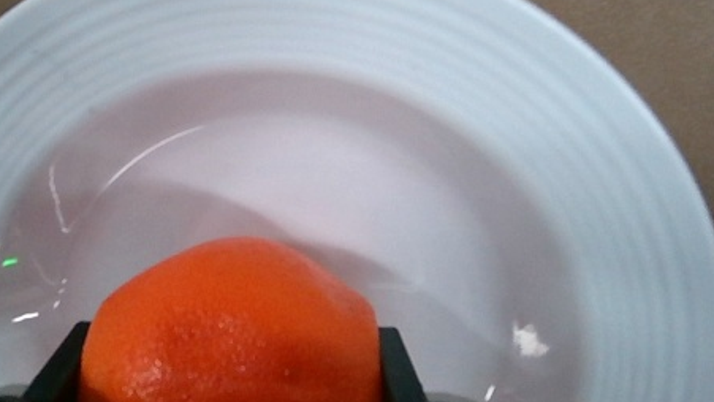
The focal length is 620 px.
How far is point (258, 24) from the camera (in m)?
0.143
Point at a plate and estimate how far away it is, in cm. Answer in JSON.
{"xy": [339, 95], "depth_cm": 15.8}
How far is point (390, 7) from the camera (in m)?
0.136
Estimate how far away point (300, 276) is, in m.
0.138
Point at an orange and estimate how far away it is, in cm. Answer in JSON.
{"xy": [230, 399], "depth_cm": 11.8}
